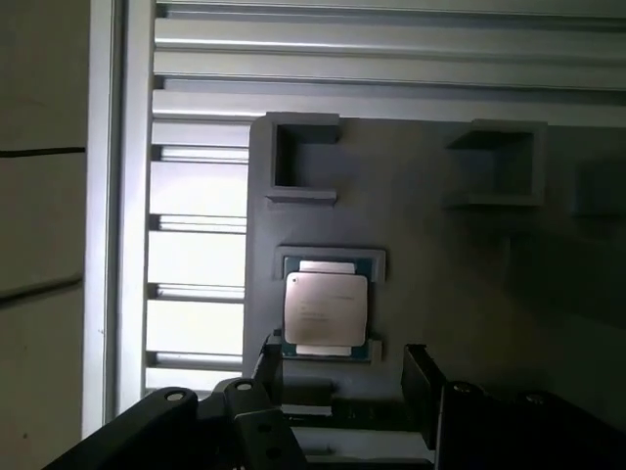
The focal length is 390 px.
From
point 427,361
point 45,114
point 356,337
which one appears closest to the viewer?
point 427,361

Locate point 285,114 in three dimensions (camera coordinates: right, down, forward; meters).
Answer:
(-0.013, -0.057, 0.175)

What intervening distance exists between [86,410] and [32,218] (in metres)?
1.056

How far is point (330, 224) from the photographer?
0.692ft

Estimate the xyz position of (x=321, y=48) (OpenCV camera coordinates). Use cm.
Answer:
(0.4, -10.7, 21.5)

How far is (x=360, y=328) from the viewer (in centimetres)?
19.9

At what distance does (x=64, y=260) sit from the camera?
41.56 inches

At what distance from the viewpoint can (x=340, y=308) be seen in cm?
19.8

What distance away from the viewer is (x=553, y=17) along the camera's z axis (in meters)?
0.212

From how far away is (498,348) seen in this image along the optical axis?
21.3cm

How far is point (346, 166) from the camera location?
21.0 cm

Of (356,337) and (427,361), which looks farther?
(356,337)

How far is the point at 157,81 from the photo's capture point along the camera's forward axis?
0.716 feet

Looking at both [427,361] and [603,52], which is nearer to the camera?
[427,361]

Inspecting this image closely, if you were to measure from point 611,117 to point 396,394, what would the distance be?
19.5 cm

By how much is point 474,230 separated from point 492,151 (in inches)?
1.73

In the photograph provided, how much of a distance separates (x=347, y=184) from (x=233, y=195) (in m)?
0.065
